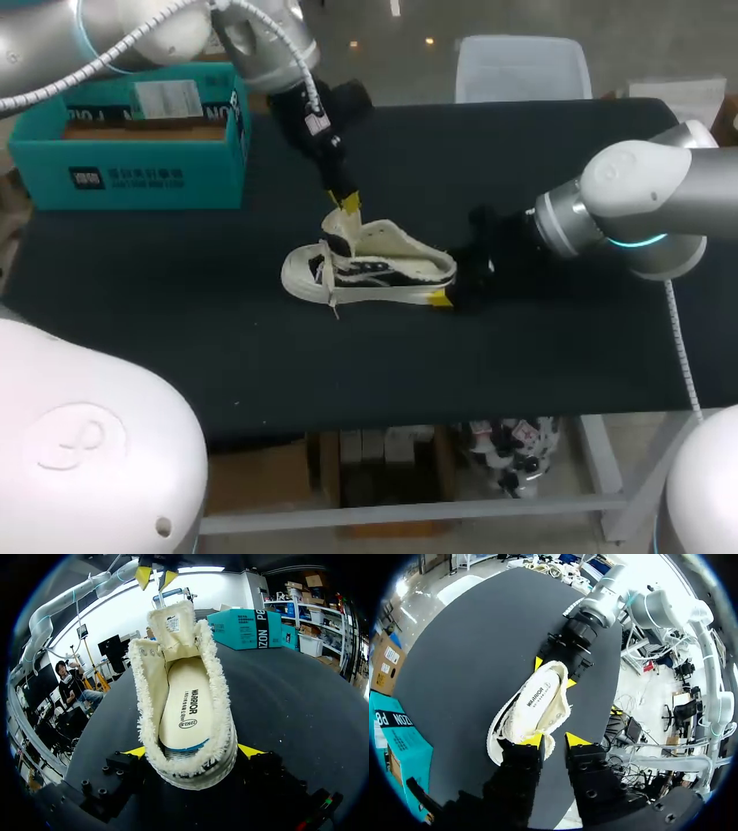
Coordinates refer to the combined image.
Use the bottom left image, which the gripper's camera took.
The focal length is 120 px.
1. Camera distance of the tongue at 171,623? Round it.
14 centimetres.
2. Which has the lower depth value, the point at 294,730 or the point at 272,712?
The point at 294,730, I think.
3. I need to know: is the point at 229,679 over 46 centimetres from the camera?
no
